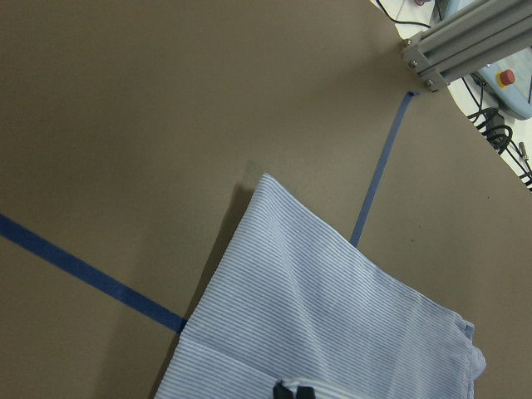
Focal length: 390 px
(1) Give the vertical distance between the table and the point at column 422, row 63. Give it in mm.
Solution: 22 millimetres.
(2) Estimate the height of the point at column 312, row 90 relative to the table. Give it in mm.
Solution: 0 millimetres.
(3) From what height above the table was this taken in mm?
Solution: 272 millimetres.
